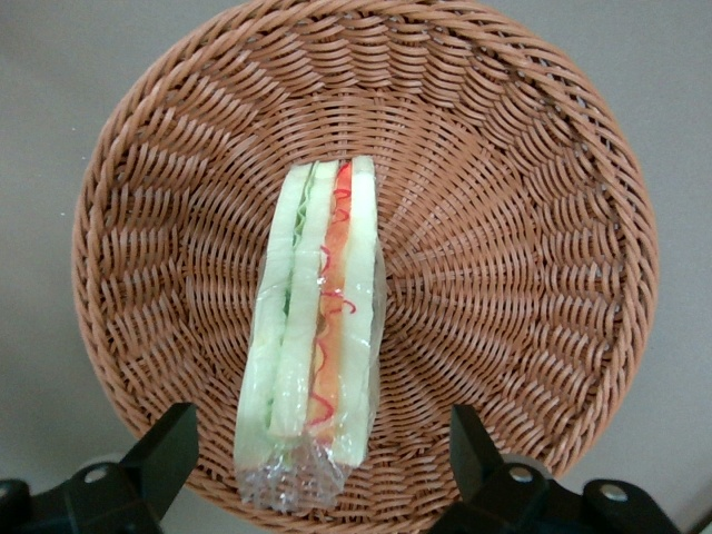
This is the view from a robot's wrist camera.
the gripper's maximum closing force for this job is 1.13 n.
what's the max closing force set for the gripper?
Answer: the maximum closing force is 1.13 n.
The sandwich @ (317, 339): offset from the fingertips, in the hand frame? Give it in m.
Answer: 0.004 meters to the left, 0.025 meters up, 0.010 meters forward.
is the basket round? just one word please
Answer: yes
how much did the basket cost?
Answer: i can't tell the basket's price from a photo.
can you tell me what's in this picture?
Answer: a sandwich in clear plastic wrap is lying in a round brown wicker basket on a grey surface, with two black gripper fingers at the bottom edge.
